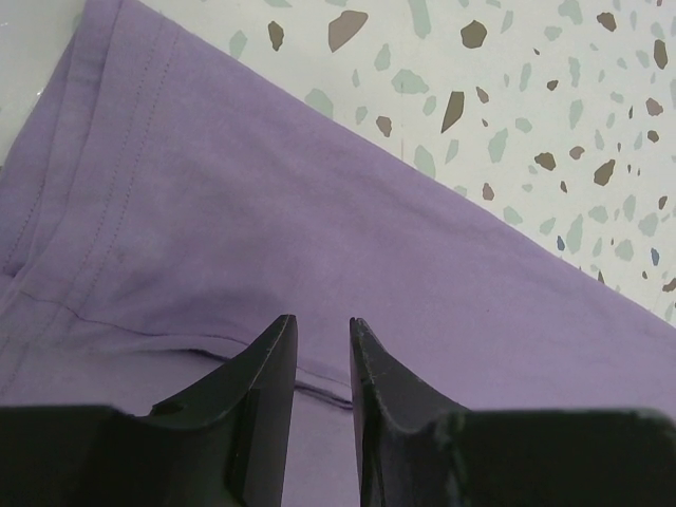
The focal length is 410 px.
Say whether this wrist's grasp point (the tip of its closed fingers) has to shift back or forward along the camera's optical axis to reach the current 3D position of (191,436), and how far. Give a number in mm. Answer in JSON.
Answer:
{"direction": "back", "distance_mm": 103}

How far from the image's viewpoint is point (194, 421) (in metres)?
0.061

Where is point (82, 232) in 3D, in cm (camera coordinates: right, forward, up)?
(-10.6, 16.5, 1.0)

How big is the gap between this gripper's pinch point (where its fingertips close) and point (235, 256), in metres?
0.064

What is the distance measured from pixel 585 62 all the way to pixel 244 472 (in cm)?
31.3

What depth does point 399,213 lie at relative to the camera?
0.716ft

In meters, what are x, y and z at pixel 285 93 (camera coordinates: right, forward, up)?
(-0.028, 0.191, 0.076)

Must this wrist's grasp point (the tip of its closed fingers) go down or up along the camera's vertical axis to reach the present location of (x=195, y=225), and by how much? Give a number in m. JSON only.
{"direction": "up", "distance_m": 0.038}

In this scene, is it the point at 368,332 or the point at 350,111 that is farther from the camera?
the point at 350,111

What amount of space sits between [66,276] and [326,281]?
0.113 metres

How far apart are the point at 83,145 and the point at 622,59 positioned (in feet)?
1.095

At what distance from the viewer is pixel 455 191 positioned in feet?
0.780

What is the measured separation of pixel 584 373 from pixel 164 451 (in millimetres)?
321

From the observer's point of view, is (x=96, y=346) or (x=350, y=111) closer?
(x=96, y=346)

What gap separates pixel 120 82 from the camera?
0.519ft

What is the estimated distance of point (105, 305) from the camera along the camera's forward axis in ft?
0.558

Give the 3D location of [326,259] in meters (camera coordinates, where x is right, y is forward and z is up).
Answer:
(-0.009, 0.208, -0.001)

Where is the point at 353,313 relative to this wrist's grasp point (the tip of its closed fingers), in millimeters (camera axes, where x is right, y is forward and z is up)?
(13, 69, -5)

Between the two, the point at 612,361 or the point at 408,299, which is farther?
the point at 612,361

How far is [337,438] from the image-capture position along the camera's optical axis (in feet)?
0.726

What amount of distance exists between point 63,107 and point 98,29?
0.033m

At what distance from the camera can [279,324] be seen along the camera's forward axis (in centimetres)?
13.1

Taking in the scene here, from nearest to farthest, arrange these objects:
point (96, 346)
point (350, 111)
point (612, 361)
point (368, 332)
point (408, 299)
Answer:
point (368, 332) < point (96, 346) < point (350, 111) < point (408, 299) < point (612, 361)

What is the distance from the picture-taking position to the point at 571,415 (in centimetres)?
3.4

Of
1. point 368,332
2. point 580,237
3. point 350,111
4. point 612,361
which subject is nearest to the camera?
point 368,332

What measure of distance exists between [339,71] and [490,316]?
16.5 cm

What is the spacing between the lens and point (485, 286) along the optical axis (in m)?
0.247
